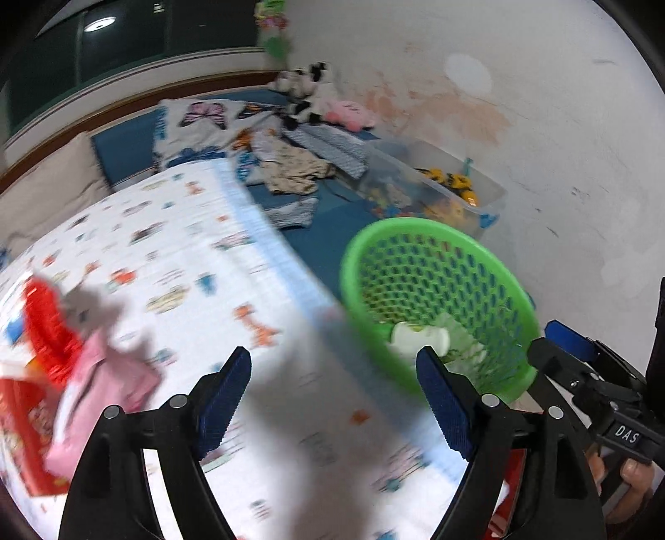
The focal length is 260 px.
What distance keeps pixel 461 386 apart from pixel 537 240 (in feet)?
2.899

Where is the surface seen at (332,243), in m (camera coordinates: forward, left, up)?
(0.759, -0.003, 0.118)

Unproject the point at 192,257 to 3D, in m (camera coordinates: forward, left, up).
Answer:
(0.263, 0.160, 0.029)

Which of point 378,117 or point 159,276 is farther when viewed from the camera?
point 378,117

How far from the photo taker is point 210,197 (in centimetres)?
34.5

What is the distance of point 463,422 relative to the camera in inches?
2.49

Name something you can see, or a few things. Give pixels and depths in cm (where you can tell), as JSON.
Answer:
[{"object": "patterned tablecloth", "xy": [187, 266], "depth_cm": 25.2}, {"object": "pink packet", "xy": [104, 391]}, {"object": "white bottle", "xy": [422, 337], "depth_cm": 41.1}, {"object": "green mesh basket", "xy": [478, 266]}]

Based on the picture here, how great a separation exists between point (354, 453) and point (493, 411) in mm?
135

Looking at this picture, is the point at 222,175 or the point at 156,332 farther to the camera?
the point at 222,175

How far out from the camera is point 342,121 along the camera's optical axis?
3.133 ft

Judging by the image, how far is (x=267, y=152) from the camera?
930 mm

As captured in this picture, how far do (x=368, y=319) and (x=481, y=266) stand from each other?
242 mm

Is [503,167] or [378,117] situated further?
[378,117]

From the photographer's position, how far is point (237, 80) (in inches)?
41.69

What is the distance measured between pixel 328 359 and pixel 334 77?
126.6cm

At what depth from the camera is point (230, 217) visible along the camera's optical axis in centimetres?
31.4

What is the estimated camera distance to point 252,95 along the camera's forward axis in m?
0.961

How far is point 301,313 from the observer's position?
23.3cm
